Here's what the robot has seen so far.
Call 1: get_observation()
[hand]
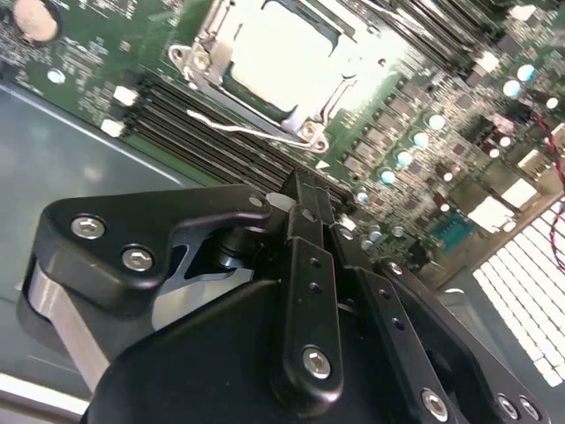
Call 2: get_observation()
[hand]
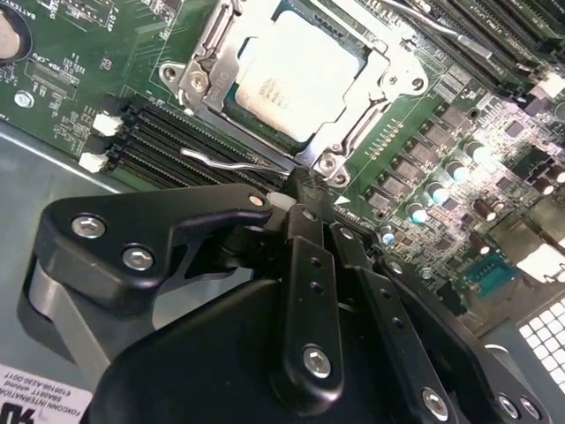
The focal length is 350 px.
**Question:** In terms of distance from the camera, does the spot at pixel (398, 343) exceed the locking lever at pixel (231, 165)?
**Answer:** no

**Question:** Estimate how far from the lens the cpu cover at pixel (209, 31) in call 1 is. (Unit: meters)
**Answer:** about 0.175 m

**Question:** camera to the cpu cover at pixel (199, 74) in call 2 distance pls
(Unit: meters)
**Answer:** about 0.147 m

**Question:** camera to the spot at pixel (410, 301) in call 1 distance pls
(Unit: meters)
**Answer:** about 0.105 m

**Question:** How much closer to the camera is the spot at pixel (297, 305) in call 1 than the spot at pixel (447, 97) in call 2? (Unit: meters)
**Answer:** 0.084 m

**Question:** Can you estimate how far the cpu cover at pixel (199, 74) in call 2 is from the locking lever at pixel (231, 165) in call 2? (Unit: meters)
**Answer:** about 0.045 m

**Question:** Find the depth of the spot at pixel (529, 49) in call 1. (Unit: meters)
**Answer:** about 0.183 m

